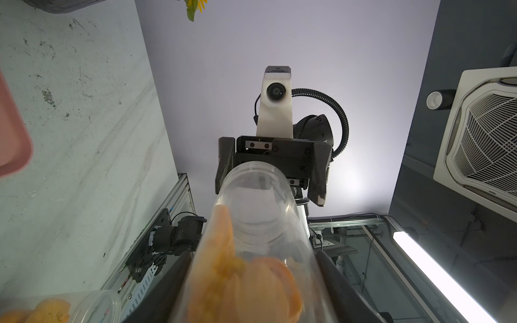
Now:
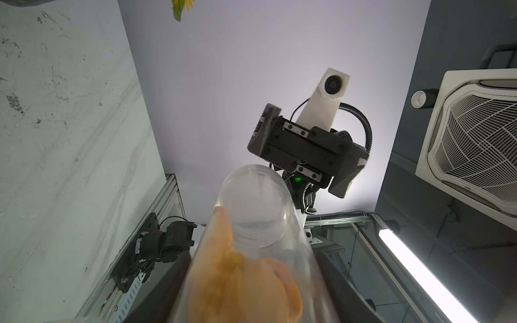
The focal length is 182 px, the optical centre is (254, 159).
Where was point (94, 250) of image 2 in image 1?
[111, 238]
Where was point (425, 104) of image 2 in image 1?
[442, 105]
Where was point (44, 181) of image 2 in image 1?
[70, 168]
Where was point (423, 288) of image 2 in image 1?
[443, 293]
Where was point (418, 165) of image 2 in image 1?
[436, 169]
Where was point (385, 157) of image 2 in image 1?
[398, 160]
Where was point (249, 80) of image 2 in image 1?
[258, 81]
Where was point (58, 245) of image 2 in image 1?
[80, 228]
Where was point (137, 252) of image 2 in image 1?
[150, 244]
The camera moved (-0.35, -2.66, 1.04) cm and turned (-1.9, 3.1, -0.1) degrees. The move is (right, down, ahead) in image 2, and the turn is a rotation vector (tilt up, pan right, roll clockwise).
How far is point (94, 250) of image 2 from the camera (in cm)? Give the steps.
Same point in image 1: (111, 238)
Lens distortion: small
Corrected for the turn = (111, 238) rotated by (1.9, -3.1, 0.1) degrees = (96, 234)
Parallax in y = 234 - 250 = -16 px
Pixels from centre = 234 - 159 = 75 px
Depth = (focal length × move down - pixels from centre × move ahead) / parallax = (182 × (-2.66) - 75 × 1.04) / (-16) = (-484.12 - 78) / (-16) = -562.12 / (-16) = 35.1 cm
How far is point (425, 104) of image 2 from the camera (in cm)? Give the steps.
Same point in image 1: (442, 105)
Lens distortion: small
Corrected for the turn = (442, 105) rotated by (1.9, -3.1, 0.1) degrees = (425, 102)
Parallax in y = 102 - 104 = -2 px, too small to triangulate
Estimated depth ≈ 172.5 cm
